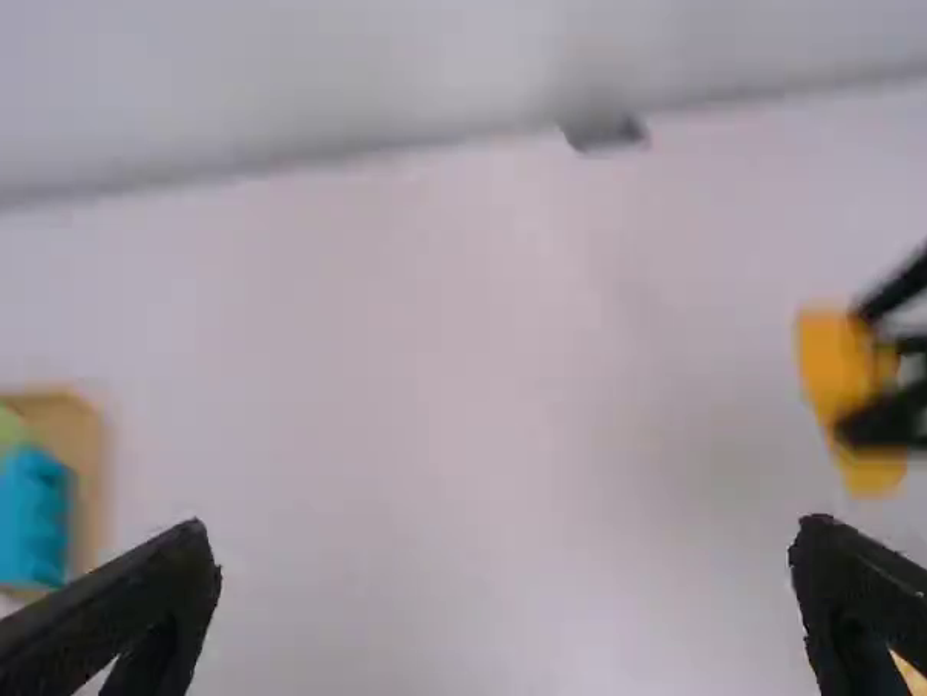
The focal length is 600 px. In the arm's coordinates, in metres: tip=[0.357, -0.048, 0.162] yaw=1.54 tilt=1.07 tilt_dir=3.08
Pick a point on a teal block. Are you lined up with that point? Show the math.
Teal block: pixel (31, 517)
Where the gripper would land if lowered straight down: (482, 679)
Error right in the picture ≈ -0.203 m
Error up in the picture ≈ 0.061 m
Picture right, in the arm's axes = (cos(yaw), sin(yaw)) = (cos(1.54), sin(1.54)) = (0.031, 1.000)
Picture up, in the arm's axes = (-sin(yaw), cos(yaw)) = (-1.000, 0.031)
Move = error right * picture right + error up * picture up = -0.203 * (0.031, 1.000) + 0.061 * (-1.000, 0.031) = (-0.067, -0.201) m
Goal = tip + move = (0.357, -0.048) + (-0.067, -0.201) = (0.290, -0.249) m
Distance to move = sqrt((-0.067)^2 + (-0.201)^2) = 0.212 m
Lined up (within 0.02 m)? 0.212 >= 0.02, so no
